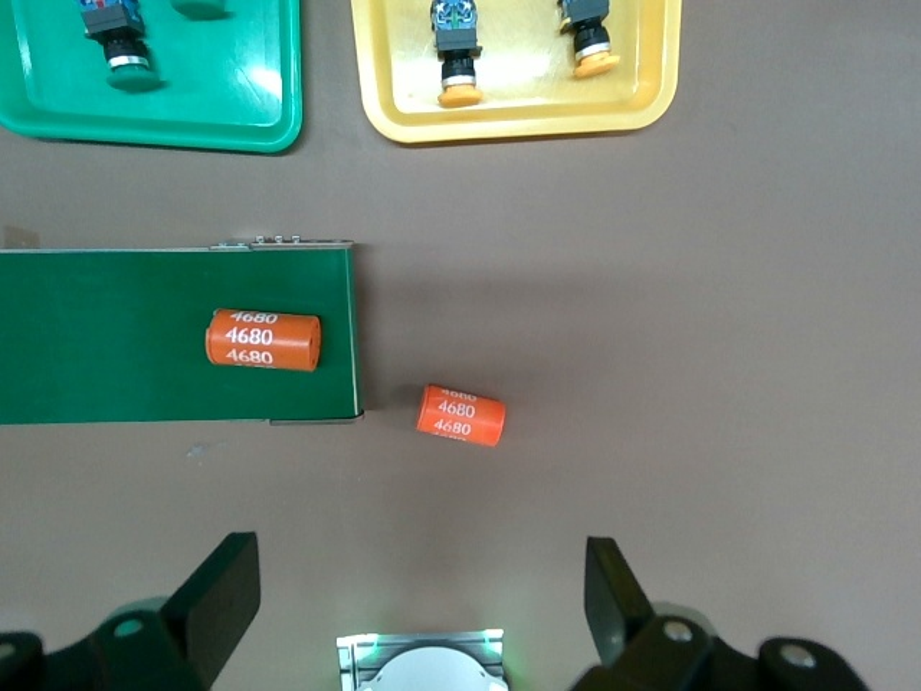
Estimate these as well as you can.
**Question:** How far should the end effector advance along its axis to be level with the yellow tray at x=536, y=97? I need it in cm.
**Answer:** 35.4 cm along the approach axis.

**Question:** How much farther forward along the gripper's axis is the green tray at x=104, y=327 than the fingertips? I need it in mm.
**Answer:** The green tray at x=104, y=327 is 305 mm ahead.

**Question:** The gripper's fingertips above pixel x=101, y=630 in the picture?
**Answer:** Yes.

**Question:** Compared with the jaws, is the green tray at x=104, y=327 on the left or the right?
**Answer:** The answer is left.

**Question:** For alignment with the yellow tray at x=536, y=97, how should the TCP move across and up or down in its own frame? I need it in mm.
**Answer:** The gripper should go 77 mm right and 241 mm up.

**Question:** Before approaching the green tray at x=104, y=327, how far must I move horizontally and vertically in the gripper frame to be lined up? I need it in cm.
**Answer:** The in-plane displacement from the gripper axis to the green tray at x=104, y=327 amounts to 28.6 cm left and 4.2 cm up.

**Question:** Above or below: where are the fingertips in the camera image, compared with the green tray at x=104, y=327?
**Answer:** The fingertips appear below the green tray at x=104, y=327 in the camera image.

